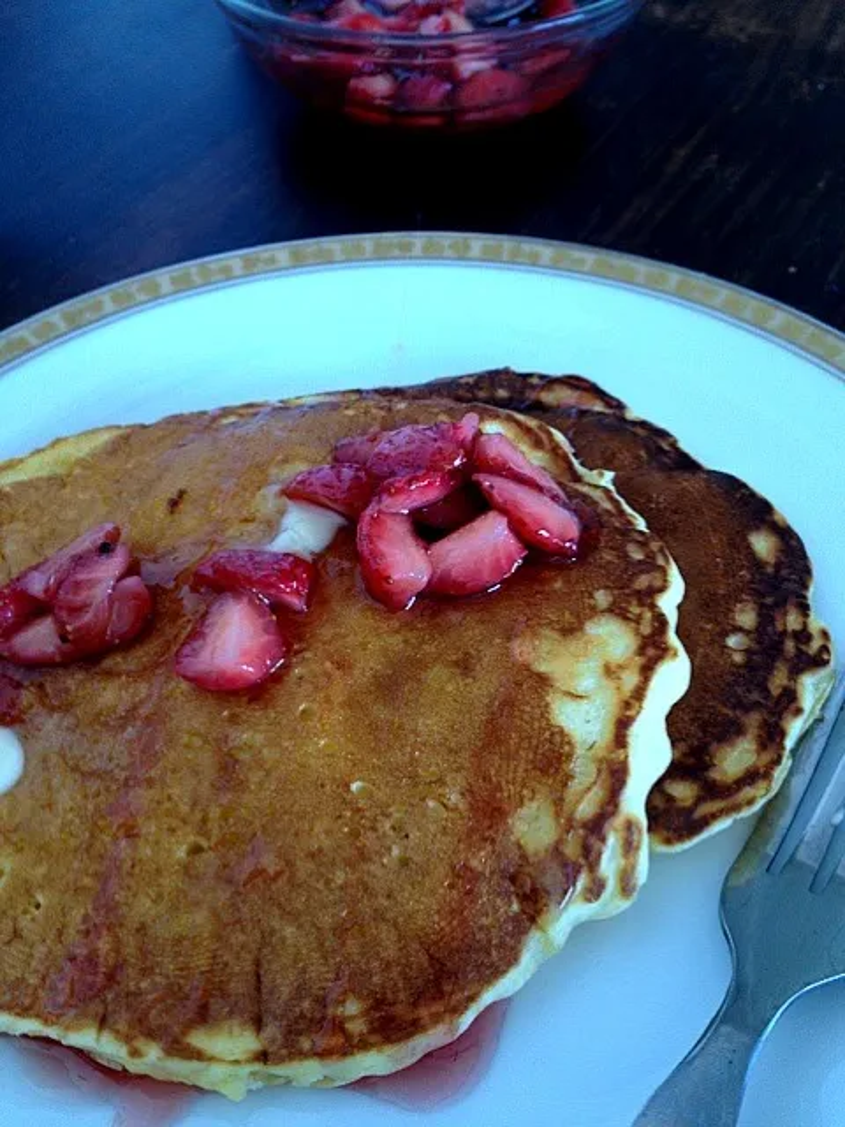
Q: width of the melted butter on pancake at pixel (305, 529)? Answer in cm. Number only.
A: 1.3
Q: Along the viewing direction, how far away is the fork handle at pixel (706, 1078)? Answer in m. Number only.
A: 0.293
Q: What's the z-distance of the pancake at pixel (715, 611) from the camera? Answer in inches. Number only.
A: 13.9
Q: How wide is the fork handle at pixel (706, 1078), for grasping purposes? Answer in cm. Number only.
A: 1.4
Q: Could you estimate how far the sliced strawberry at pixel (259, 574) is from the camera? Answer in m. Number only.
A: 0.332
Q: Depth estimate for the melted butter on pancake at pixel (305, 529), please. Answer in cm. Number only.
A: 34.9
